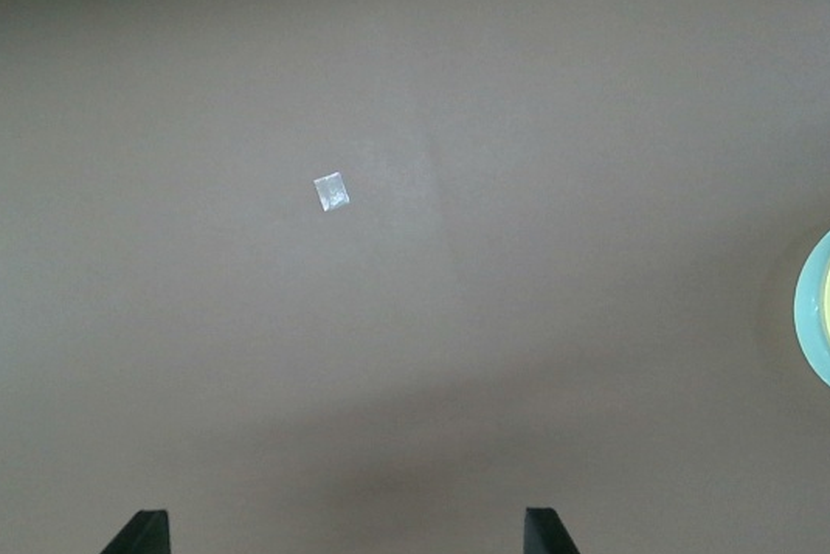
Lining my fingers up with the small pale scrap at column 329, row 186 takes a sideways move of 3.9 cm left.
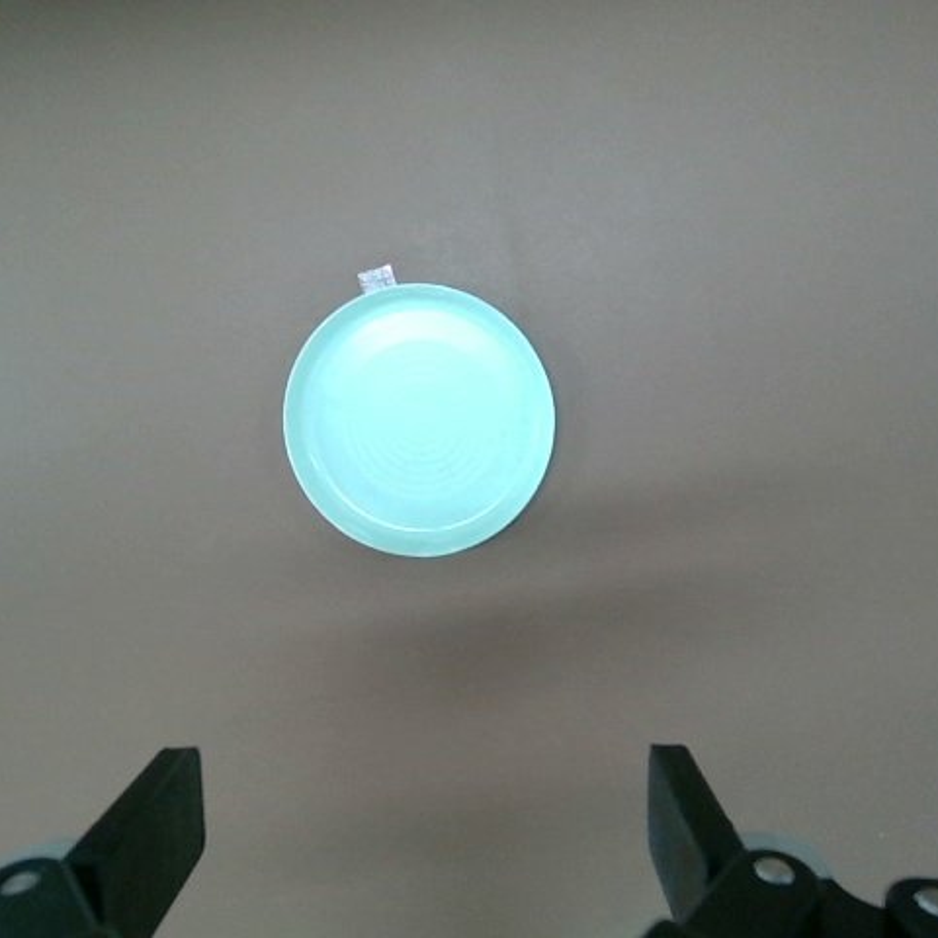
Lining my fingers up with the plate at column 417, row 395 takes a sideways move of 2.9 cm left.
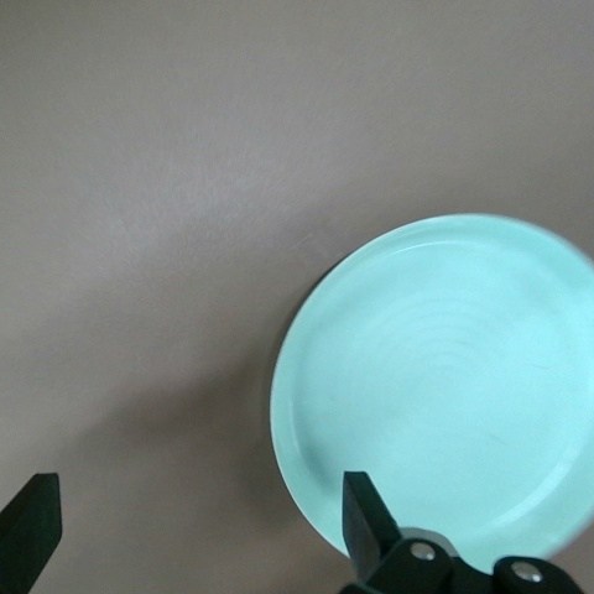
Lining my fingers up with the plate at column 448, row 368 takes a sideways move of 12.3 cm right.
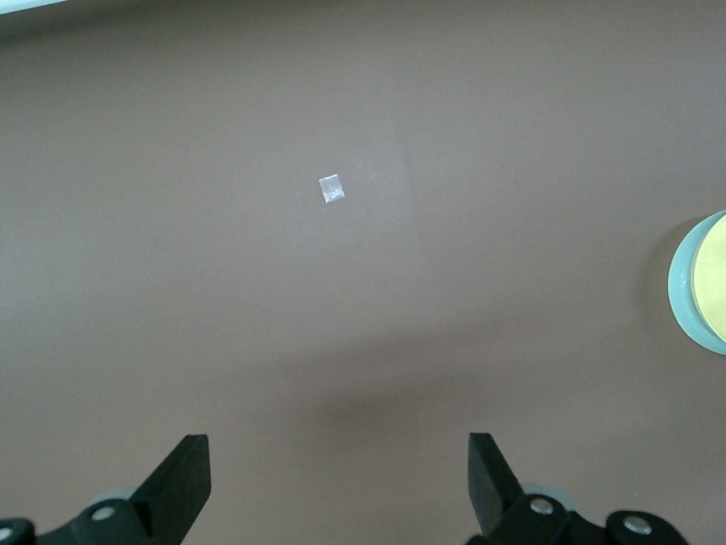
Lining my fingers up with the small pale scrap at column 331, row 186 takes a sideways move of 3.2 cm left.
